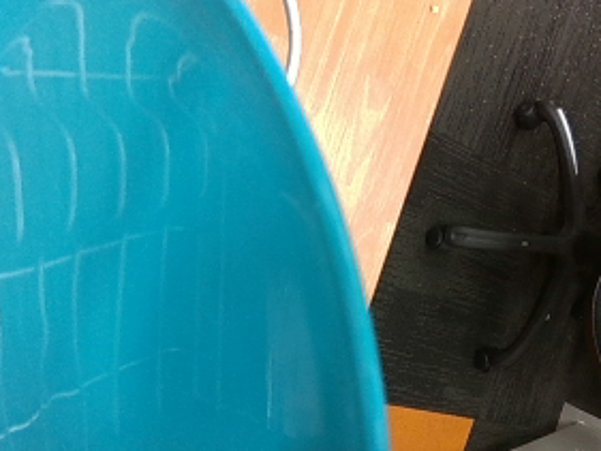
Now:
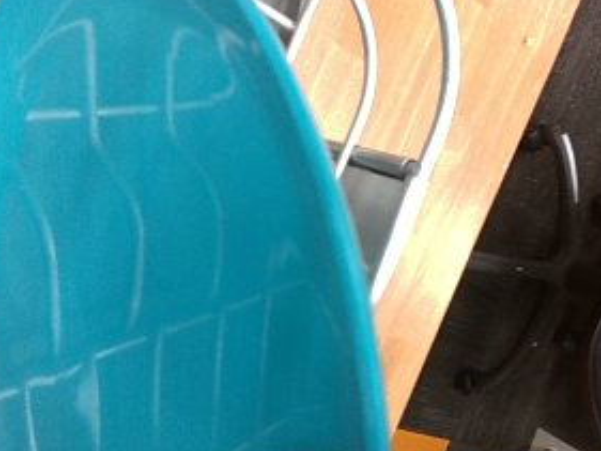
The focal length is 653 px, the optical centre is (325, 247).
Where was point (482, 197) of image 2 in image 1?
[408, 150]
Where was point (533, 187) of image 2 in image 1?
[535, 163]
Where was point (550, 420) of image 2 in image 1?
[576, 393]
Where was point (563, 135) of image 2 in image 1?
[558, 110]
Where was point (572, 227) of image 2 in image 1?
[574, 199]
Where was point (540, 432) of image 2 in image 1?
[566, 407]
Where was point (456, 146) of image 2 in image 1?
[377, 106]
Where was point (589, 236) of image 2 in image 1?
[598, 208]
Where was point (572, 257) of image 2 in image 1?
[577, 228]
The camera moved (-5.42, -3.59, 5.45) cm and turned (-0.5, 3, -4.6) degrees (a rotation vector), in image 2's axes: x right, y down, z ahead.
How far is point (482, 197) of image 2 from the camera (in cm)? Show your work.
In image 1: (408, 150)
Lens distortion: small
Corrected for the turn = (408, 150) rotated by (0.5, -3, 4.6) degrees = (381, 150)
Disparity in x = 381 - 482 = -101 px
Pixels from centre = 381 - 325 = 56 px
Depth = (focal length * move right - pixels from centre * move ahead) / disparity = (653 * (-5.42) - 56 * 5.45) / (-101) = (-3539.26 - 305.2) / (-101) = -3844.46 / (-101) = 38.1 cm
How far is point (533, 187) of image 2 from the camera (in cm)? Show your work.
In image 1: (535, 163)
Lens distortion: small
Corrected for the turn = (535, 163) rotated by (0.5, -3, 4.6) degrees = (504, 174)
Disparity in x = 504 - 533 = -29 px
Pixels from centre = 504 - 325 = 179 px
Depth = (focal length * move right - pixels from centre * move ahead) / disparity = (653 * (-5.42) - 179 * 5.45) / (-29) = (-3539.26 - 975.55) / (-29) = -4514.81 / (-29) = 155.7 cm
